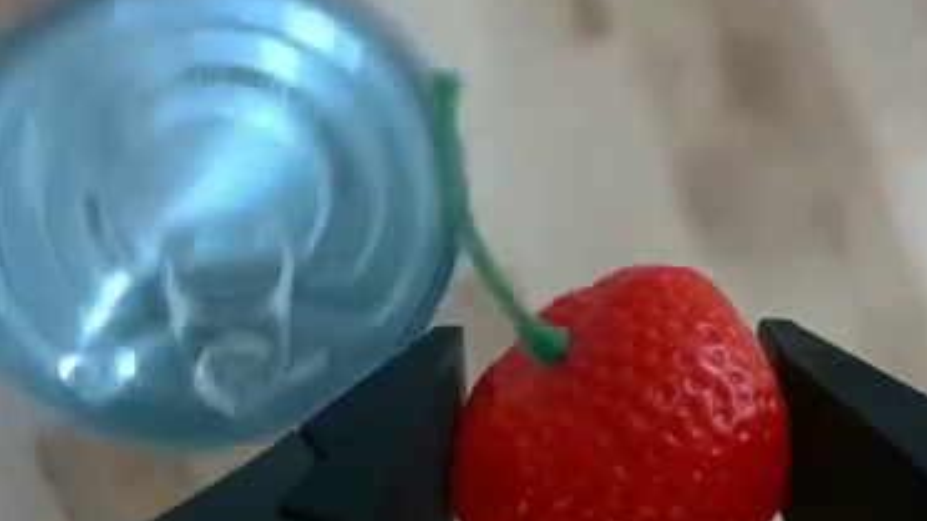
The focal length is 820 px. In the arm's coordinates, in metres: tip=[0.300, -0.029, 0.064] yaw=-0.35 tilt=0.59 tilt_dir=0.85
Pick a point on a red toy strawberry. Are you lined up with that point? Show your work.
Red toy strawberry: pixel (626, 442)
Spot straight below the gripper: (627, 369)
Error right in the picture ≈ -0.008 m
Error up in the picture ≈ -0.007 m
Picture right, in the arm's axes = (cos(yaw), sin(yaw)) = (cos(-0.35), sin(-0.35)) = (0.939, -0.343)
Picture up, in the arm's axes = (-sin(yaw), cos(yaw)) = (0.343, 0.939)
Move = error right × picture right + error up × picture up = -0.008 × (0.939, -0.343) + (-0.007) × (0.343, 0.939) = (-0.010, -0.004) m
Target = tip + move = (0.300, -0.029) + (-0.010, -0.004) = (0.290, -0.033) m
Distance to move = √((-0.010)² + (-0.004)²) = 0.011 m
Lined up (within 0.02 m)? 0.011 < 0.02, so yes
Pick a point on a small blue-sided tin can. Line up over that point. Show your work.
Small blue-sided tin can: pixel (185, 193)
Spot straight below the gripper: (627, 369)
Error right in the picture ≈ -0.065 m
Error up in the picture ≈ 0.029 m
Picture right, in the arm's axes = (cos(yaw), sin(yaw)) = (cos(-0.35), sin(-0.35)) = (0.939, -0.343)
Picture up, in the arm's axes = (-sin(yaw), cos(yaw)) = (0.343, 0.939)
Move = error right × picture right + error up × picture up = -0.065 × (0.939, -0.343) + 0.029 × (0.343, 0.939) = (-0.051, 0.050) m
Target = tip + move = (0.300, -0.029) + (-0.051, 0.050) = (0.249, 0.021) m
Distance to move = √((-0.051)² + 0.050²) = 0.071 m
Lined up to begin with (within 0.02 m)? 0.071 ≥ 0.02, so no
